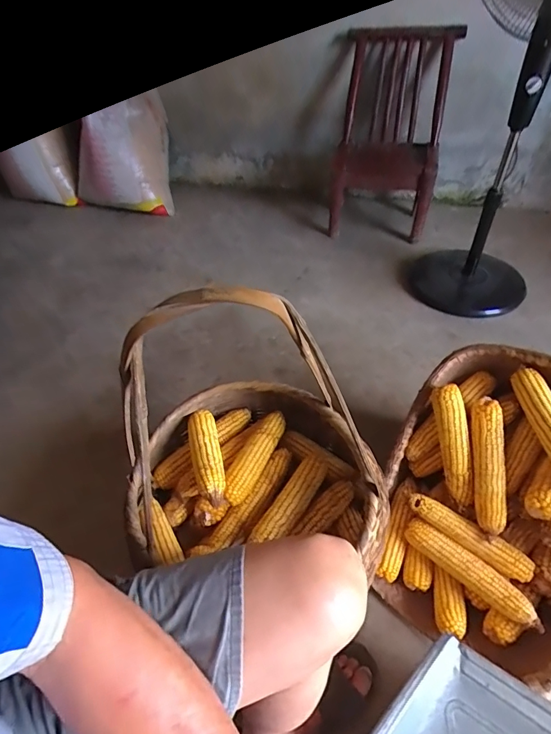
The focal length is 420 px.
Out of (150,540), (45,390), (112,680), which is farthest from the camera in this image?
(45,390)

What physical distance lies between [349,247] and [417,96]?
0.533 meters

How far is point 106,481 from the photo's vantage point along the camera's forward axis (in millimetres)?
910

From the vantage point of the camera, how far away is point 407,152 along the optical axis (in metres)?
1.470

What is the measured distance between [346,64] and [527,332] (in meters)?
0.981

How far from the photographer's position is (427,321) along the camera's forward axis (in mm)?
1245

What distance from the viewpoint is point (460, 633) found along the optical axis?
68.5 centimetres

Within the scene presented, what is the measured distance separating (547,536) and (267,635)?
561 millimetres

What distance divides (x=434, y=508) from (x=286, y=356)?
1.921ft

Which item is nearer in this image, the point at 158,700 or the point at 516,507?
the point at 158,700

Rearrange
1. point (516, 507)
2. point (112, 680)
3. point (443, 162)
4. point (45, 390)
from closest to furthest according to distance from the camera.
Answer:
1. point (112, 680)
2. point (516, 507)
3. point (45, 390)
4. point (443, 162)

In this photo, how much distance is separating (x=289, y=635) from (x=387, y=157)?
59.84 inches

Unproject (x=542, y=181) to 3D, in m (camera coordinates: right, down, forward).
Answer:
(0.968, -0.671, 1.508)

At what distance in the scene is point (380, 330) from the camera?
47.96 inches

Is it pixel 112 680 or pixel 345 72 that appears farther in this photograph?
pixel 345 72

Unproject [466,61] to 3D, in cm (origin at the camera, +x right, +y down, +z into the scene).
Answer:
(59.6, -95.1, 129.6)

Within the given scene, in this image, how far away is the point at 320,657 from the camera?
13.77 inches

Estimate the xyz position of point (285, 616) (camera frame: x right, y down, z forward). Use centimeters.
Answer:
(0.8, 20.5, 34.3)

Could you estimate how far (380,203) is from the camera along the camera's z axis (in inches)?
63.01

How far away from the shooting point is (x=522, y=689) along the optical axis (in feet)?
1.983

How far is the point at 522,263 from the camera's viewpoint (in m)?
1.418

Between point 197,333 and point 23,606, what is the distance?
1.082 metres

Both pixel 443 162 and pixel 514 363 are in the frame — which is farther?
pixel 443 162
